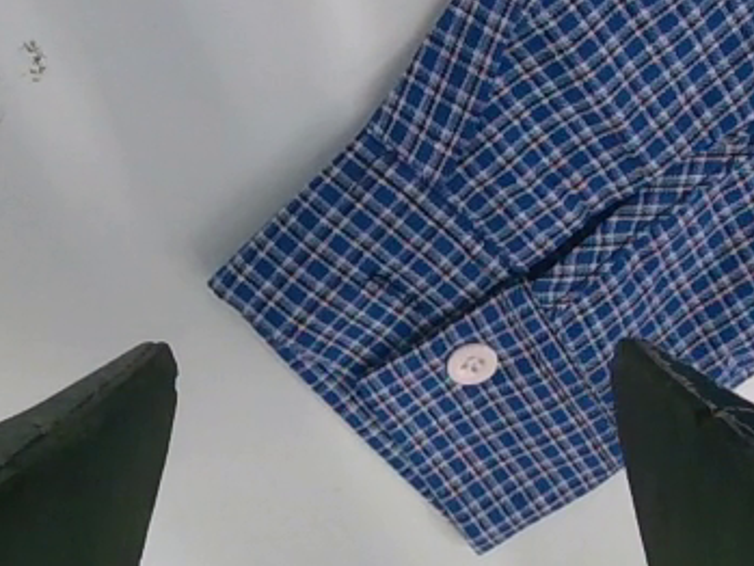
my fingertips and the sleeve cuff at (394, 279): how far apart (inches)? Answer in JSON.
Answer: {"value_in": 2.2}
